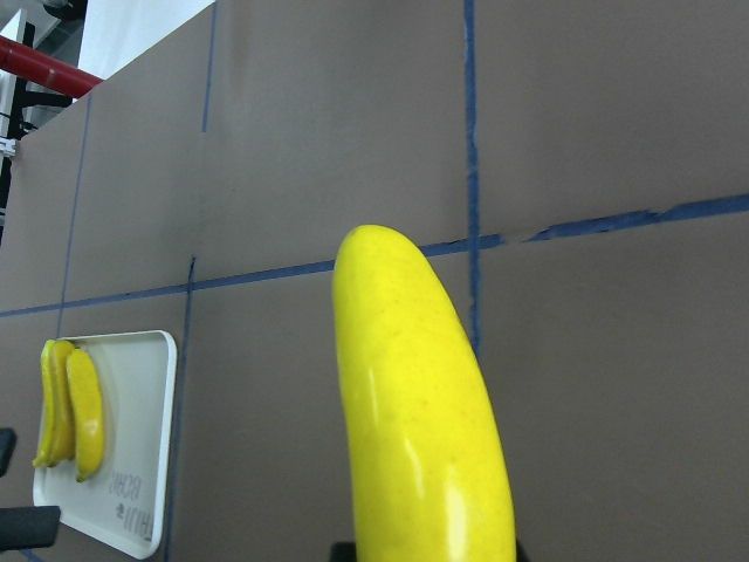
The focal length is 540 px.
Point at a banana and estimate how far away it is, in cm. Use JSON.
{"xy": [433, 500], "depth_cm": 10.9}
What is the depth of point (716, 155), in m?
0.323
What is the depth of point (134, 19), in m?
1.156
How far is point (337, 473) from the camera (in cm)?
47.4
